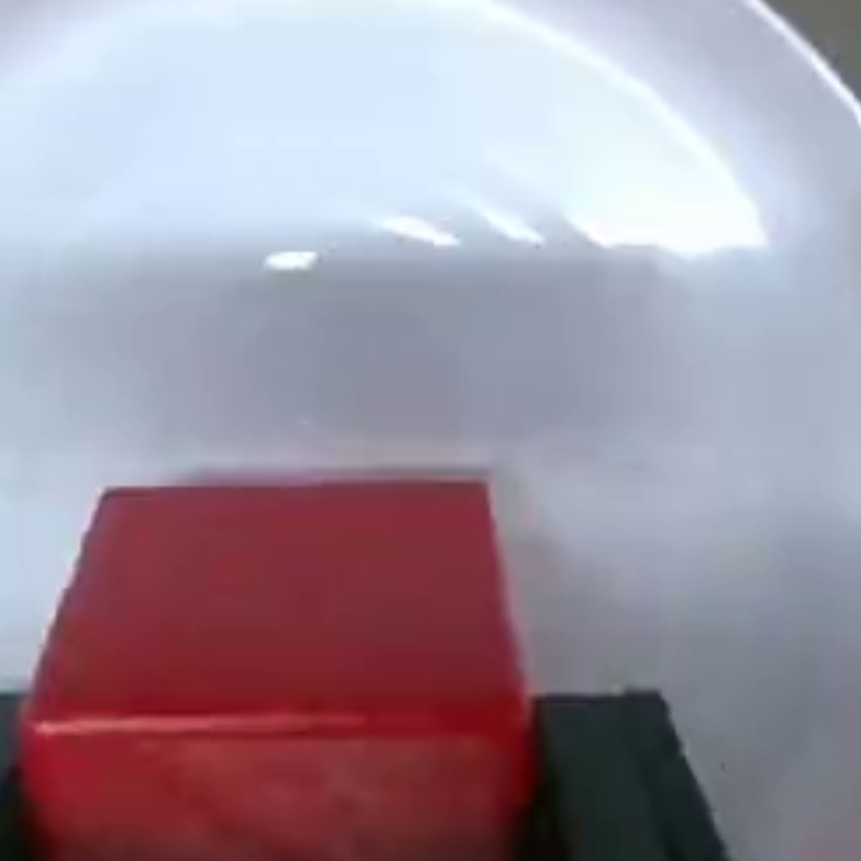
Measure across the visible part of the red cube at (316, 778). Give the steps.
Physical span ≈ 4.7 cm
Edges: (26, 778), (530, 778)
Span in pixels = 530 − 26 = 504 px
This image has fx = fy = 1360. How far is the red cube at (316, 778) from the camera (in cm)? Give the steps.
Depth = focal length × physical span ÷ span in pixels = 1360 × 4.7 ÷ 504 = 12.7 cm
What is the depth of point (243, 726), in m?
0.12
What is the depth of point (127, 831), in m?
0.13
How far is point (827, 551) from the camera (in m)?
0.18
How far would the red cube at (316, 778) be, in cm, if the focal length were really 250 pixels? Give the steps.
Depth = focal length × physical span ÷ span in pixels = 250 × 4.7 ÷ 504 = 2.3 cm
